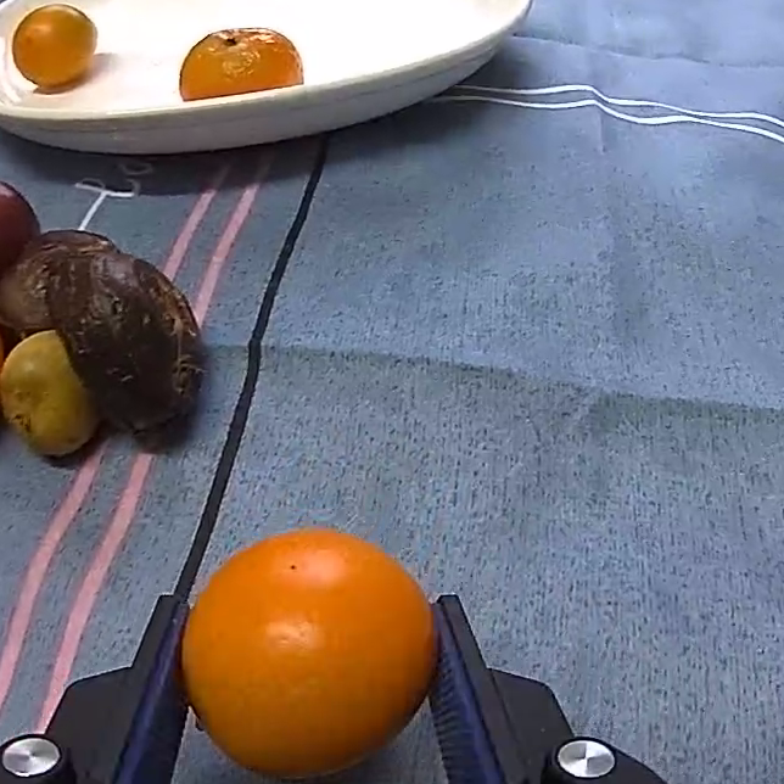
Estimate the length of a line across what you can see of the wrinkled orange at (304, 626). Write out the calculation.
Real span ≈ 3.6 cm
Edge pixels: (288, 533), (330, 772)
Span in pixels = √((330 - 288)² + (772 - 533)²) = 243 px
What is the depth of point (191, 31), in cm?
32.5
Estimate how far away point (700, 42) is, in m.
0.301
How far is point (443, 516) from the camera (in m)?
0.157
